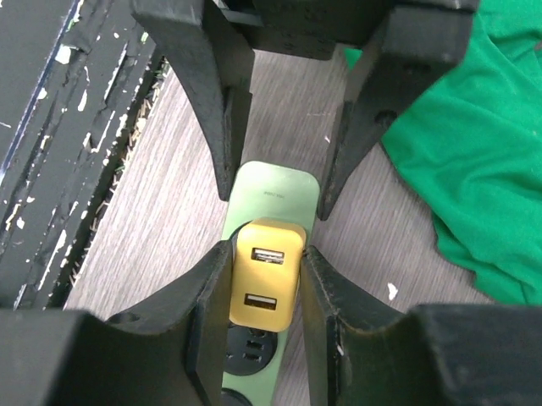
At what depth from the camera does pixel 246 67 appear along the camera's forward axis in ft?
0.55

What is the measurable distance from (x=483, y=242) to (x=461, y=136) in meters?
0.06

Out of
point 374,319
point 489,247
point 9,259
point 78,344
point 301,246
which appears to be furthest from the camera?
point 9,259

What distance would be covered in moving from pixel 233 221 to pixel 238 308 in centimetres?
5.8

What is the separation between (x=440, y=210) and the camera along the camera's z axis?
0.690 feet

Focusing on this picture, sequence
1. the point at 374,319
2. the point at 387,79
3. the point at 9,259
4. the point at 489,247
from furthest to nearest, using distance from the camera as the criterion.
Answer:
the point at 9,259 → the point at 489,247 → the point at 387,79 → the point at 374,319

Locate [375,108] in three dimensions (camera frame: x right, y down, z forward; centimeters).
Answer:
(3.6, -3.3, 12.7)

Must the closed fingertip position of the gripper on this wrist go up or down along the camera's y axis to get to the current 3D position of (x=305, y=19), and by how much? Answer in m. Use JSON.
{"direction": "up", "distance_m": 0.078}

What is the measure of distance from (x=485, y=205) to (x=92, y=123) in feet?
0.81

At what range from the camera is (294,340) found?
23.3cm

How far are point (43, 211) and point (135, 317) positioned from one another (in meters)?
0.20

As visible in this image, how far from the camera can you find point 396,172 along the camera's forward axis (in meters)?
0.24

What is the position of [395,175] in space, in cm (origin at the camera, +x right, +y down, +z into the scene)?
(8.1, -1.8, 23.9)

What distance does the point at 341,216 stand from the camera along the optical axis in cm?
23.7

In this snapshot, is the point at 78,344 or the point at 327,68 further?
the point at 327,68

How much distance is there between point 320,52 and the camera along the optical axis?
16.4 centimetres

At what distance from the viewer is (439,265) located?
0.776ft

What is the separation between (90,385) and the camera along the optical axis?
0.04 metres

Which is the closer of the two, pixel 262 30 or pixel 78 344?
pixel 78 344

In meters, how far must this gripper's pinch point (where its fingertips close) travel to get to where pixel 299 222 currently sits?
0.04

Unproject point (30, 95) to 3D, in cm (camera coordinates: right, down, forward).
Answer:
(-15.6, -7.0, 23.6)

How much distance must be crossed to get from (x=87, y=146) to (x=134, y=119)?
0.04 meters

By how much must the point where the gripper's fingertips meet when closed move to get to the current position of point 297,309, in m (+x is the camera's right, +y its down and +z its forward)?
(0.020, 0.047, 0.082)

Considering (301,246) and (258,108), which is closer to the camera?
(301,246)

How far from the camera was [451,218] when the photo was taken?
207mm

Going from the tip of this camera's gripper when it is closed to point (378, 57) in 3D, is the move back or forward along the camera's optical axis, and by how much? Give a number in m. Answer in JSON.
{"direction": "back", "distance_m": 0.051}

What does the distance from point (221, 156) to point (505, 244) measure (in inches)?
6.16
